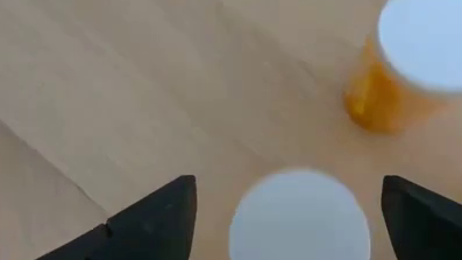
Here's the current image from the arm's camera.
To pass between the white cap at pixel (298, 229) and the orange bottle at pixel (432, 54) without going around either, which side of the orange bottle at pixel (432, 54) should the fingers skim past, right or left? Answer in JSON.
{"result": "left"}
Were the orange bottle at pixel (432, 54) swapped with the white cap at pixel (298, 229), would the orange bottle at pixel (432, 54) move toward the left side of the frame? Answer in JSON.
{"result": "yes"}
